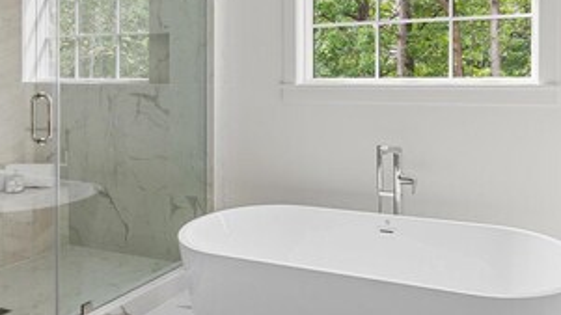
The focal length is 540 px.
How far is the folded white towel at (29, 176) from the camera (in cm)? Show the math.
Endpoints: (3, 169), (56, 169)
Physical size ≈ 24.6 cm
Apparent size = 56 − 3 = 53 px
Depth = focal length × physical size / apparent size = 540 × 24.6 / 53 = 250.6 cm
